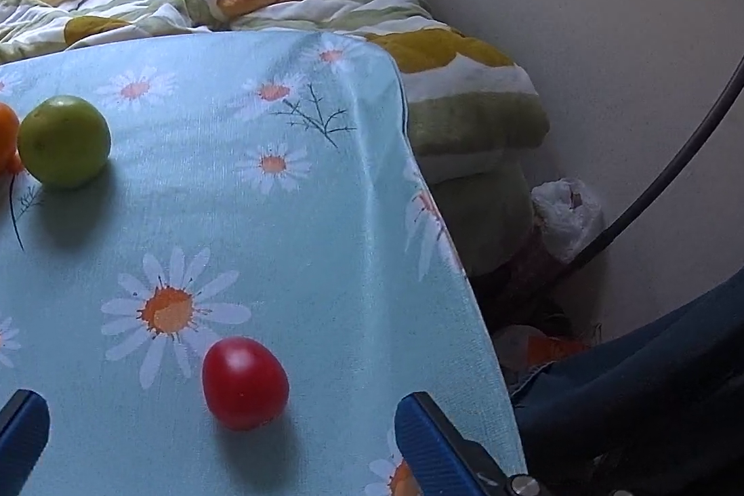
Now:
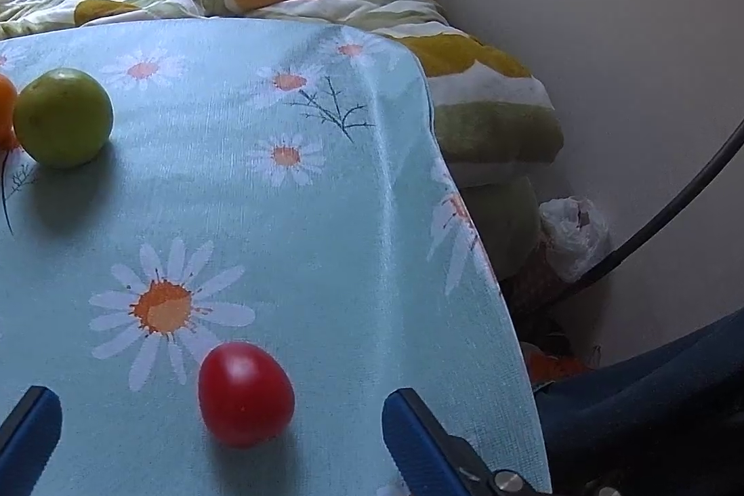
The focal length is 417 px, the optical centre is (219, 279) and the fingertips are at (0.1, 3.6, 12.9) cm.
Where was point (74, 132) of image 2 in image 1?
[76, 155]
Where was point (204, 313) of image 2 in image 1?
[204, 313]
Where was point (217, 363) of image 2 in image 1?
[217, 356]
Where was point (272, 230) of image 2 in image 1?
[263, 234]
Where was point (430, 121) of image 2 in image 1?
[403, 123]
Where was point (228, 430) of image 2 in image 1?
[231, 416]
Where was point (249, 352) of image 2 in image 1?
[246, 345]
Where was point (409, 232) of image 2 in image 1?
[389, 228]
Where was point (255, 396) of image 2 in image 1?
[253, 383]
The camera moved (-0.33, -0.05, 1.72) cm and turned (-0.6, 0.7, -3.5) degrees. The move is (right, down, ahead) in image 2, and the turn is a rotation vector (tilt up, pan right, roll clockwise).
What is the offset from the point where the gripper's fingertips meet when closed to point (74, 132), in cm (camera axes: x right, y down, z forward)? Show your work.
In image 1: (76, 155)
Lens distortion: too large to triangulate
Depth ~ 18.2 cm
Right of the camera ~ -6.9 cm
Down from the camera ~ -7.0 cm
Offset = (right, down, depth) - fingertips = (-6.9, -7.0, 18.2) - (0.1, 3.6, 12.9) = (-7.0, -10.6, 5.3) cm
Between the fingers? no
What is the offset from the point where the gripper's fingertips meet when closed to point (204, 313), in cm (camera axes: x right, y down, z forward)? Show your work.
In image 1: (204, 313)
Lens distortion: small
Corrected for the turn = (204, 313) rotated by (0.6, -0.7, 3.5) degrees = (197, 307)
Parallax in x = 197 - 204 = -7 px, too small to triangulate
Depth ~ 16.1 cm
Right of the camera = (x - centre x) * depth / focal length = (204 - 219) * 16.1 / 417 = -0.6 cm
Down from the camera = (y - centre y) * depth / focal length = (313 - 279) * 16.1 / 417 = 1.3 cm
Offset = (right, down, depth) - fingertips = (-0.6, 1.3, 16.1) - (0.1, 3.6, 12.9) = (-0.7, -2.3, 3.2) cm
Between the fingers? no
